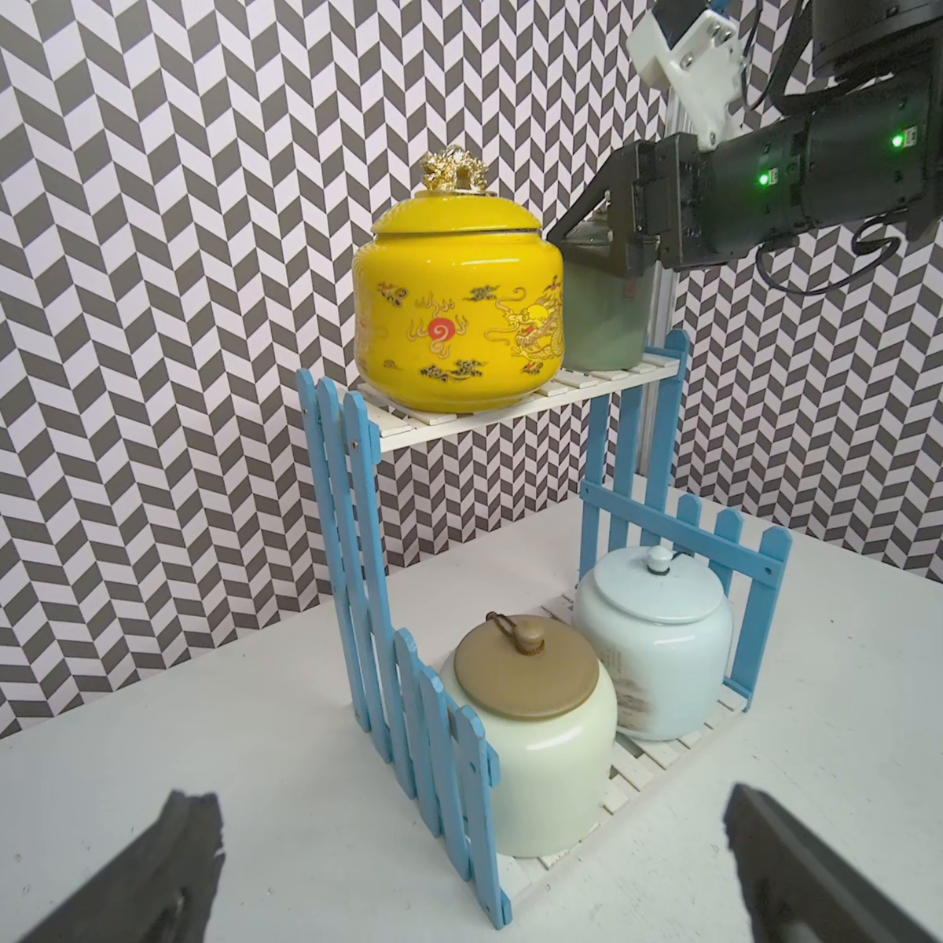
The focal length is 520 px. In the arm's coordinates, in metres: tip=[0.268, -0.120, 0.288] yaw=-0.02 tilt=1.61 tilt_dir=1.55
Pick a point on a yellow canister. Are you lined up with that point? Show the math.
Yellow canister: pixel (460, 269)
Where the gripper would land if it went straight down: below the image
Error right in the image ≈ 0.015 m
Error up in the image ≈ 0.223 m
Image right, in the arm's axes = (cos(yaw), sin(yaw)) = (cos(-0.02), sin(-0.02)) = (1.000, -0.020)
Image up, in the arm's axes = (-sin(yaw), cos(yaw)) = (0.020, 1.000)
Move = error right × image right + error up × image up = 0.015 × (1.000, -0.020) + 0.223 × (0.020, 1.000) = (0.019, 0.223) m
Target = tip + move = (0.268, -0.120) + (0.019, 0.223) = (0.287, 0.103) m
Length of the move = √(0.019² + 0.223²) = 0.224 m
Lined up (within 0.02 m)? 0.224 ≥ 0.02, so no
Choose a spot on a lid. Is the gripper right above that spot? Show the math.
Lid: pixel (523, 662)
Where the gripper would land if it went straight down: below the image
Error right in the image ≈ 0.046 m
Error up in the image ≈ 0.219 m
Image right, in the arm's axes = (cos(yaw), sin(yaw)) = (cos(-0.02), sin(-0.02)) = (1.000, -0.020)
Image up, in the arm's axes = (-sin(yaw), cos(yaw)) = (0.020, 1.000)
Move = error right × image right + error up × image up = 0.046 × (1.000, -0.020) + 0.219 × (0.020, 1.000) = (0.050, 0.218) m
Target = tip + move = (0.268, -0.120) + (0.050, 0.218) = (0.318, 0.098) m
Length of the move = √(0.050² + 0.218²) = 0.224 m
Lined up (within 0.02 m)? 0.224 ≥ 0.02, so no
